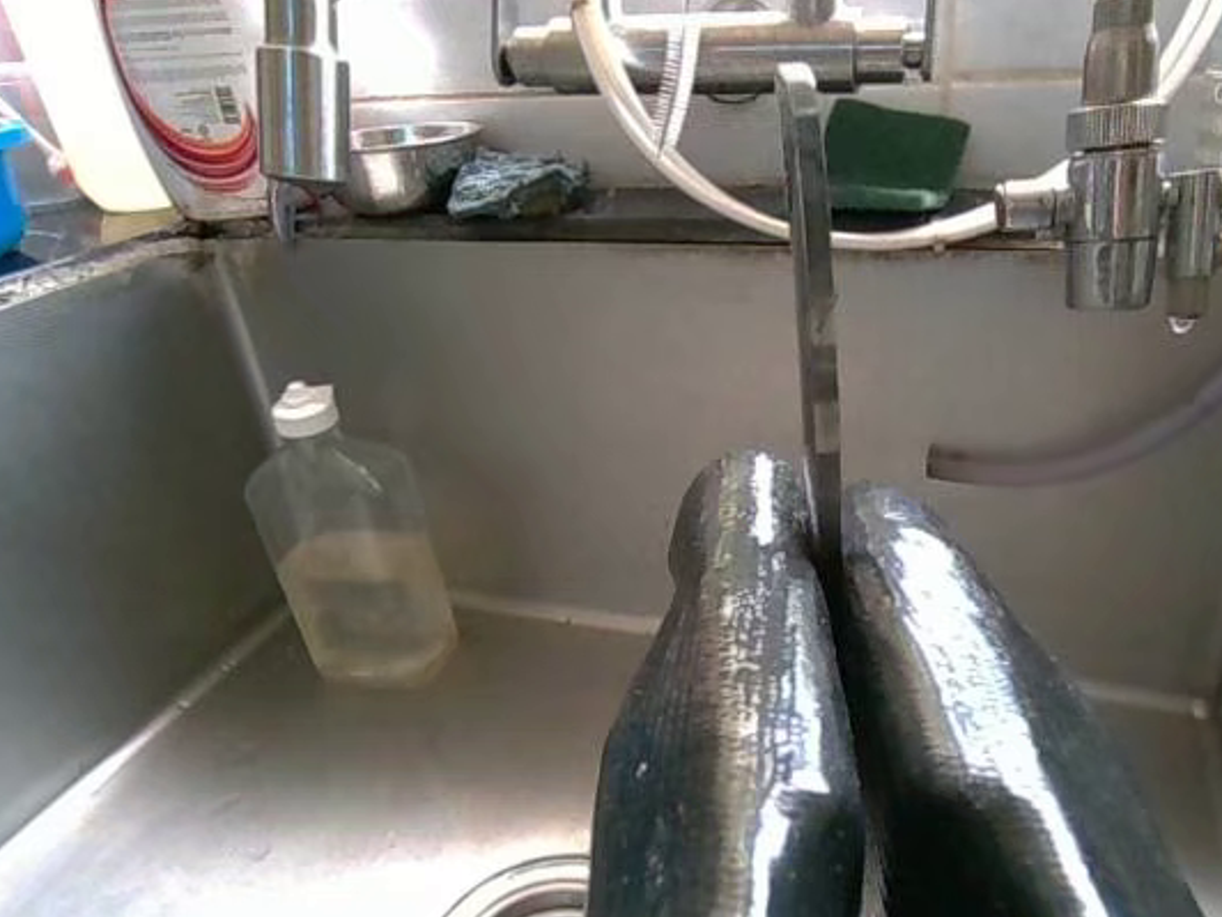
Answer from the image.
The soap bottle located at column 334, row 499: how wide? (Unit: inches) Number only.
3
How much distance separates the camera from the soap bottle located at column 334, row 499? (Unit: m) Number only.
0.47
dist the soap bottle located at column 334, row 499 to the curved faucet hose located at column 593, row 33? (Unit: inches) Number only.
10
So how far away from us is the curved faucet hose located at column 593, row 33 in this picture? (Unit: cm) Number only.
38
